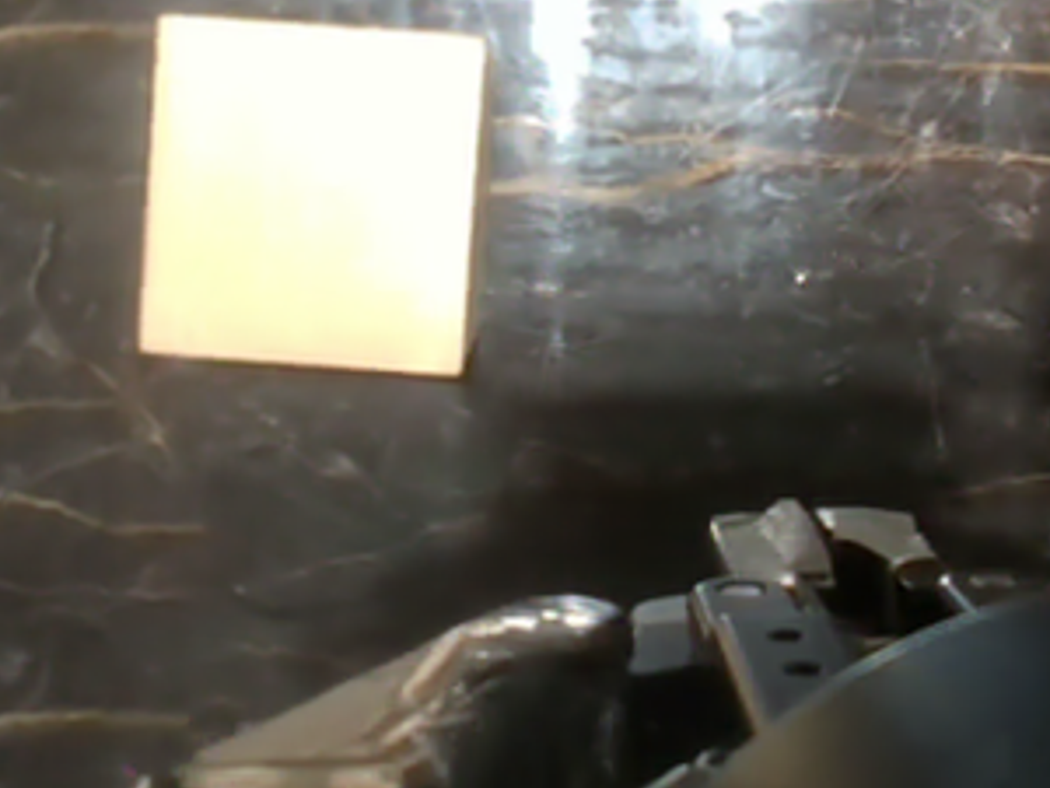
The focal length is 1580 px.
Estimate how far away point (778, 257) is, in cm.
33.6
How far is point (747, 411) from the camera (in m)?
0.337
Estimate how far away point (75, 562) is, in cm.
34.1
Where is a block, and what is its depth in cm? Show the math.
Position in the image: (316, 120)
Edge pixels: (303, 367), (327, 24)
Apparent span = √((327 - 303)² + (367 - 24)²) = 344 px
Physical span ≈ 6.0 cm
Distance = focal length · physical span / apparent span = 1580 · 6.0 / 344 = 27.6 cm
